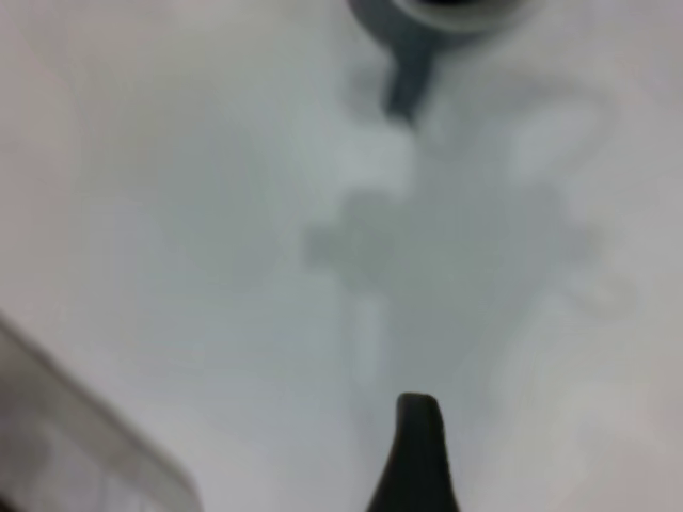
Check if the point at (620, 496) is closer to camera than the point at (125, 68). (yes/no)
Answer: No.
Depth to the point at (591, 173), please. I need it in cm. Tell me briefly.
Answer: Approximately 35.7 centimetres.
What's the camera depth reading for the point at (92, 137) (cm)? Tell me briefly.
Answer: Somewhere near 35.9 centimetres.
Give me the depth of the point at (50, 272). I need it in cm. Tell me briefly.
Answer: Around 37.4 centimetres.
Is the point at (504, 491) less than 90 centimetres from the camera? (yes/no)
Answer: Yes.
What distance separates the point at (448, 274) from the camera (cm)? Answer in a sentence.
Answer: The camera is 37.1 centimetres from the point at (448, 274).
